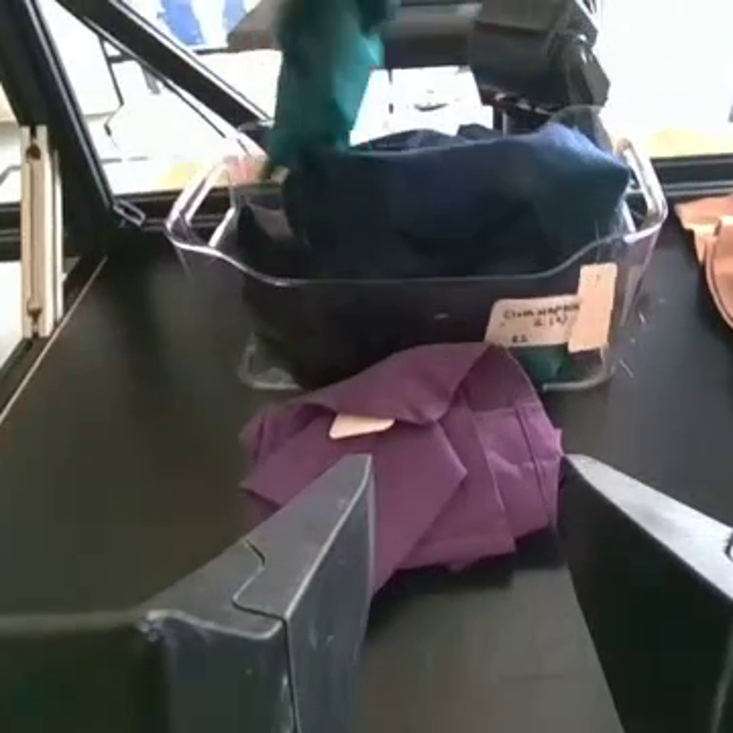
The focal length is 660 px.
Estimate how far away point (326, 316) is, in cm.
35.8
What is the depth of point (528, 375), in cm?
36.7
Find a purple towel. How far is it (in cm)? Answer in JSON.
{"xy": [467, 455], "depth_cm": 30.3}
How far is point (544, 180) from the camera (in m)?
0.333
